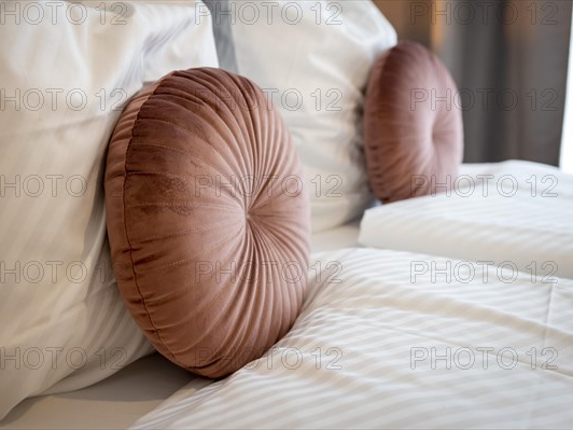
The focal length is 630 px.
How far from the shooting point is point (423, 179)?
1342mm

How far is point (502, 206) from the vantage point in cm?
117

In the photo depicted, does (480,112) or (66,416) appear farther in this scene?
(480,112)

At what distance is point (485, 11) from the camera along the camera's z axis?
205 cm

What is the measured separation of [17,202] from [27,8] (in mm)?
196

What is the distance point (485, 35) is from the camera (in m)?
2.07

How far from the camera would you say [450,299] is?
0.76 m

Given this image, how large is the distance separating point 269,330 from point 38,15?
1.40 feet

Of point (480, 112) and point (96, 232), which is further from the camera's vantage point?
point (480, 112)

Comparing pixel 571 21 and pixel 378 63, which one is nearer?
pixel 378 63

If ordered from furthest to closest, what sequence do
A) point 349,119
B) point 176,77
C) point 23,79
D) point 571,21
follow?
1. point 571,21
2. point 349,119
3. point 176,77
4. point 23,79

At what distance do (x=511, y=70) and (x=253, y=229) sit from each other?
62.5 inches

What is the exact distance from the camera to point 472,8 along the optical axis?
6.76 ft

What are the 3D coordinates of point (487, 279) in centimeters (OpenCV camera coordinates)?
(27, 9, 85)

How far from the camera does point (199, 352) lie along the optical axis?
69 centimetres

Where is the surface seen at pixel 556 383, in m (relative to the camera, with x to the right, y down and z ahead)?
(0.26, 0.16, 0.60)

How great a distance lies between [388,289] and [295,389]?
0.24 meters

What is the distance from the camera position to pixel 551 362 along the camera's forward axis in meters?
0.64

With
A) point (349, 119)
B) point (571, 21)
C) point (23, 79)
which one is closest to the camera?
point (23, 79)

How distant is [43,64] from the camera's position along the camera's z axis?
643mm

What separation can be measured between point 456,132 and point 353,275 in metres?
0.75

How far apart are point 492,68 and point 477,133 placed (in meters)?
0.22

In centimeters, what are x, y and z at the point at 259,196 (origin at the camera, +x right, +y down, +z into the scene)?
(-3, -2, 80)
